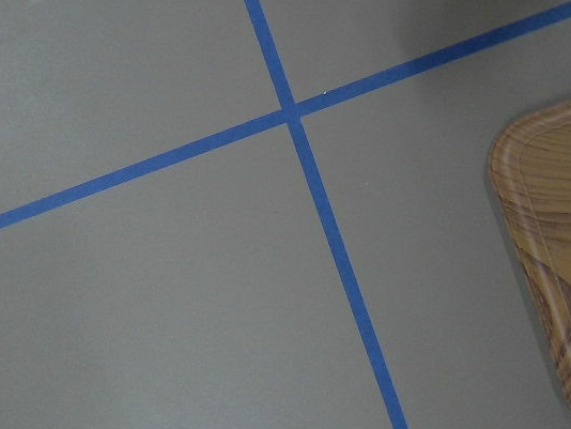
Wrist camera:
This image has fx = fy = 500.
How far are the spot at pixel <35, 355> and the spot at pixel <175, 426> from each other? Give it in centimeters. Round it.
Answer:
I get 12 cm.
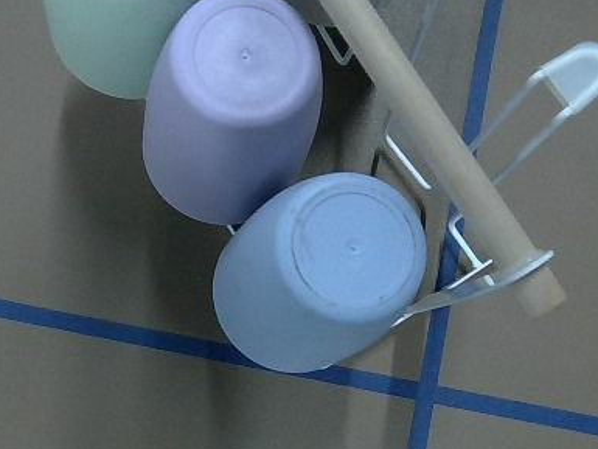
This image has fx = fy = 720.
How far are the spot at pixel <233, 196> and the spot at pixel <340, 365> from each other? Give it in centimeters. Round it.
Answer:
I get 14 cm.
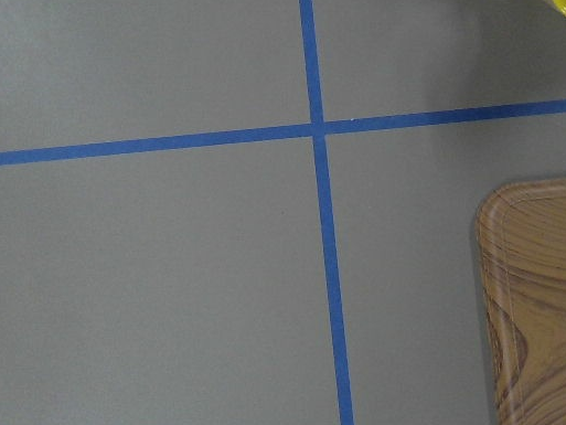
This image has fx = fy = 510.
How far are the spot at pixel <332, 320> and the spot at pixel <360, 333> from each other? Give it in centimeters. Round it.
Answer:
I get 2 cm.
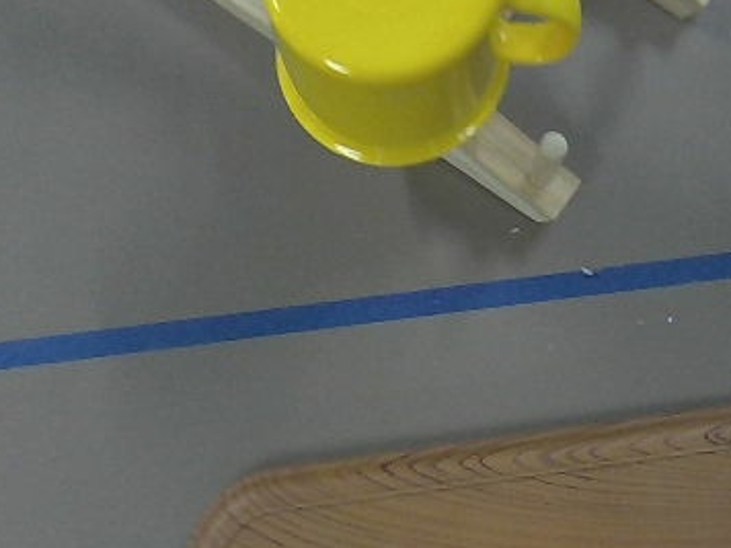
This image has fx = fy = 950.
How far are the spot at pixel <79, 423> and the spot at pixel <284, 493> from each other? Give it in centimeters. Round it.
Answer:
I get 8 cm.
